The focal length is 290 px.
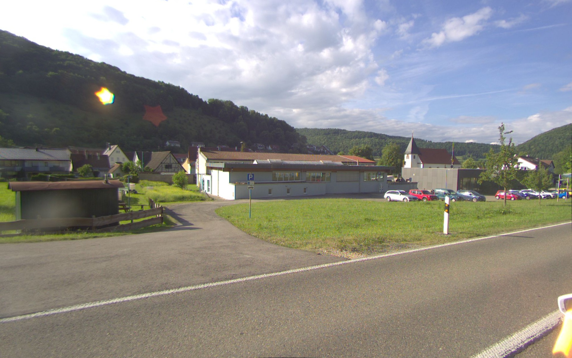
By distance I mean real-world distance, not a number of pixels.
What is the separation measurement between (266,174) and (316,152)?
3647 centimetres

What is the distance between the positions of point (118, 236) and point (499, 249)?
10483mm

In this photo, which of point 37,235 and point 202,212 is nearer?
point 37,235

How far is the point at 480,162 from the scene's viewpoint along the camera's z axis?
1117 inches

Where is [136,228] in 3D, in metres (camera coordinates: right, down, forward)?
(-5.96, 1.80, 11.54)

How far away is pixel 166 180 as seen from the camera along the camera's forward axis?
241 ft

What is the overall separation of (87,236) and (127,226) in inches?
143

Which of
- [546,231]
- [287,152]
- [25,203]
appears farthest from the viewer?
[287,152]

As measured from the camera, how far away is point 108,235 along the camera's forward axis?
9.33 meters

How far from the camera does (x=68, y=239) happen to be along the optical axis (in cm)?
847

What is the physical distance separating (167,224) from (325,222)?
7443 millimetres

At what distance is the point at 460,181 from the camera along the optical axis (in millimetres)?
62669

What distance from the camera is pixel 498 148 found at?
26238 mm

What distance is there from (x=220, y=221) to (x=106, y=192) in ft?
17.4

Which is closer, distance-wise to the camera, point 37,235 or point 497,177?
point 37,235

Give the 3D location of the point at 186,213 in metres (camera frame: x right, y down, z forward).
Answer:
(-7.34, 2.21, 21.10)

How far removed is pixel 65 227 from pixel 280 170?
37149 mm

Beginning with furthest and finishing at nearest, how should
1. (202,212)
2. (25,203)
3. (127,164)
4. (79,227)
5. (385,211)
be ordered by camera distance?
(127,164) → (202,212) → (385,211) → (79,227) → (25,203)

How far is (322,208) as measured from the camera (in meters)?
22.3

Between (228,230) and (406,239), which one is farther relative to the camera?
(228,230)

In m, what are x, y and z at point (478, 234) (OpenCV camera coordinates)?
(5.38, 1.44, 8.26)

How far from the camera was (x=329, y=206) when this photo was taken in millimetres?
23408

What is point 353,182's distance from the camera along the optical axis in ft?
173
